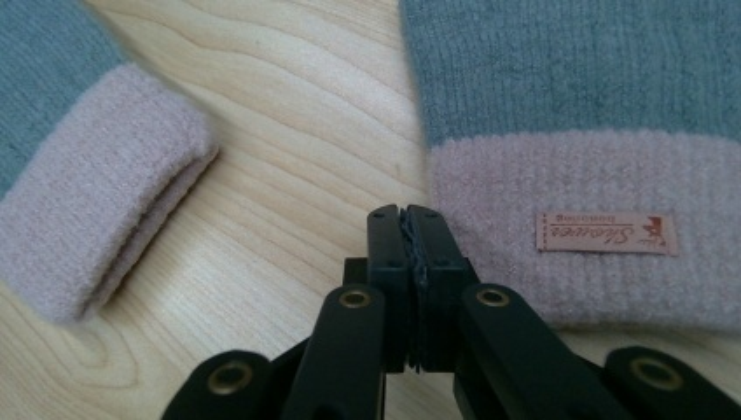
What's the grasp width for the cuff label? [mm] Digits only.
10

